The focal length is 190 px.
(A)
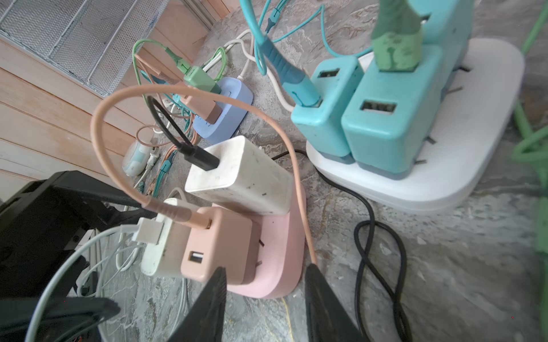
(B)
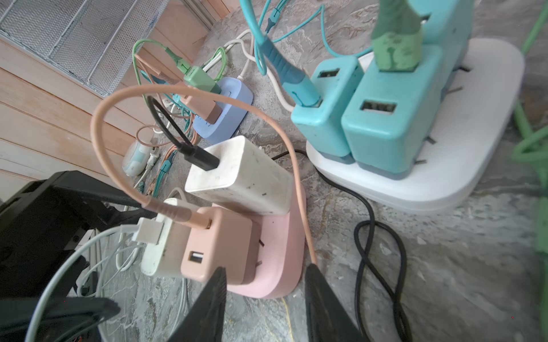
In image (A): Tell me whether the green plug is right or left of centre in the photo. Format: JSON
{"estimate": "right"}
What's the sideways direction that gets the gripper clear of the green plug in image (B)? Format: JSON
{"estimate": "left"}
